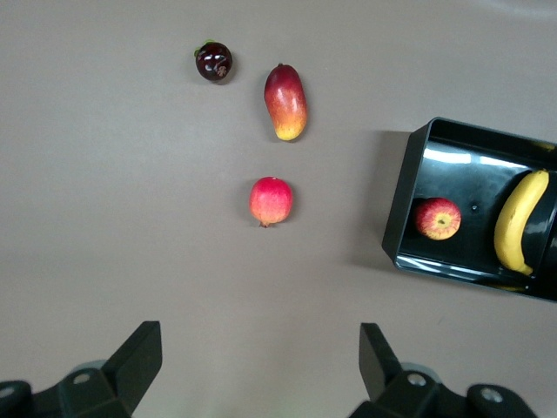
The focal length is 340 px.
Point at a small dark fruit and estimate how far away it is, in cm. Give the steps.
Location: (213, 62)
Edges: (200, 74), (226, 47)
Size in the image = sqrt((226 - 200)**2 + (74 - 47)**2) = 37 px
Real size ~ 6.1 cm
Depth = focal length * real size / size in the image = 340 * 6.1 / 37 = 56.1 cm
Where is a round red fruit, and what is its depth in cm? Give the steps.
Location: (271, 200)
Edges: (270, 177), (270, 225)
Size in the image = 225 - 177 = 48 px
Real size ~ 8.2 cm
Depth = focal length * real size / size in the image = 340 * 8.2 / 48 = 58.1 cm
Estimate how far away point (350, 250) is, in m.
0.63
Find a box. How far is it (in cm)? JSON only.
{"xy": [402, 196], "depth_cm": 56.2}
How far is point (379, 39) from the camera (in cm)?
58.4
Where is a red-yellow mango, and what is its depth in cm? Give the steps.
Location: (285, 101)
Edges: (276, 67), (296, 138)
Size in the image = sqrt((296 - 276)**2 + (138 - 67)**2) = 74 px
Real size ~ 11.9 cm
Depth = focal length * real size / size in the image = 340 * 11.9 / 74 = 54.7 cm
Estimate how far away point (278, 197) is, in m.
0.55
